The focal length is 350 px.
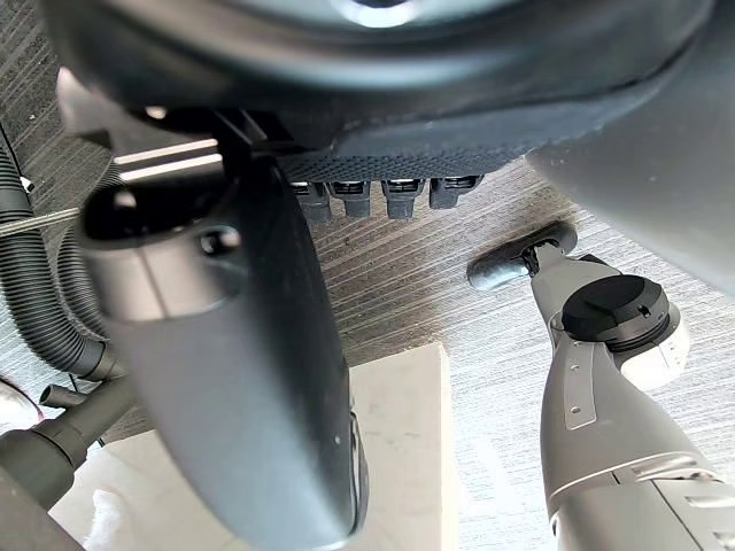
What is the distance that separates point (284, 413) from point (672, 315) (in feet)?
1.27

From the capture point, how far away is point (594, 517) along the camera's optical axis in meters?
0.20

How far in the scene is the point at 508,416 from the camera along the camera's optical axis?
82.5 centimetres

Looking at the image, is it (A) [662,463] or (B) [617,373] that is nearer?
(A) [662,463]

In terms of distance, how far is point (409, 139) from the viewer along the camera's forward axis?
0.213ft

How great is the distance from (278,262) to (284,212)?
0.01 metres

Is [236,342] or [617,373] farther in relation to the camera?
[617,373]

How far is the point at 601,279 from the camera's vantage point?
0.39 meters

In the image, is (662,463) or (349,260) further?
(349,260)

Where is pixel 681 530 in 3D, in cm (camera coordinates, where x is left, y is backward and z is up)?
(-15.5, -16.9, -12.8)

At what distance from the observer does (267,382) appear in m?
0.07

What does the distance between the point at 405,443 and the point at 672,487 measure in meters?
0.39

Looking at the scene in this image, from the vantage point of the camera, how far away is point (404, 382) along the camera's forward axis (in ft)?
2.23

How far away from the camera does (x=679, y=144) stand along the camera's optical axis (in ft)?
0.24

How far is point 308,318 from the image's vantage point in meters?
0.07

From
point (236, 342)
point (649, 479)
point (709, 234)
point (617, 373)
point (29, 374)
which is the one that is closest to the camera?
point (236, 342)

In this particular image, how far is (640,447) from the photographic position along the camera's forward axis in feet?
0.71

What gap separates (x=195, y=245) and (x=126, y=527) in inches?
35.67

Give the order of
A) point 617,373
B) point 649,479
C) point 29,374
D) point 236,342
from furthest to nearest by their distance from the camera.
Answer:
point 29,374, point 617,373, point 649,479, point 236,342

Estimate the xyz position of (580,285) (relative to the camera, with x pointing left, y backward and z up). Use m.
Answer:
(-0.247, -0.416, -0.008)

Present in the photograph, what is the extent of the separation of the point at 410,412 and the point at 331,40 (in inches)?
24.09

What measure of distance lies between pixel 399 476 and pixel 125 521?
0.60 m

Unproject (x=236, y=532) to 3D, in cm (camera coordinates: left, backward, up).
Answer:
(3.5, -8.6, -6.4)
